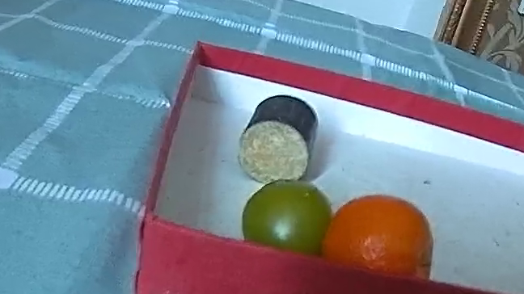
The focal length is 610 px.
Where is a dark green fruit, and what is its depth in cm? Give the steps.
Location: (287, 215)
Edge pixels: (246, 203), (328, 225)
Size in the image = sqrt((328 - 246)^2 + (225 - 203)^2) = 85 px
Physical size ≈ 3.1 cm
Distance from the camera = focal length * physical size / size in the image = 610 * 3.1 / 85 = 22.2 cm
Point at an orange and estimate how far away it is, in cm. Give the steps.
Location: (381, 233)
Edge pixels: (330, 222), (432, 244)
Size in the image = sqrt((432 - 330)^2 + (244 - 222)^2) = 104 px
Physical size ≈ 3.7 cm
Distance from the camera = focal length * physical size / size in the image = 610 * 3.7 / 104 = 21.7 cm
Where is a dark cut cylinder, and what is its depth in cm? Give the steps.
Location: (278, 138)
Edge pixels: (243, 132), (313, 146)
Size in the image = sqrt((313 - 243)^2 + (146 - 132)^2) = 71 px
Physical size ≈ 3.2 cm
Distance from the camera = focal length * physical size / size in the image = 610 * 3.2 / 71 = 27.5 cm
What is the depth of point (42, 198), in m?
0.23
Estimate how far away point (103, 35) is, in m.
0.40
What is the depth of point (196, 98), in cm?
34.0
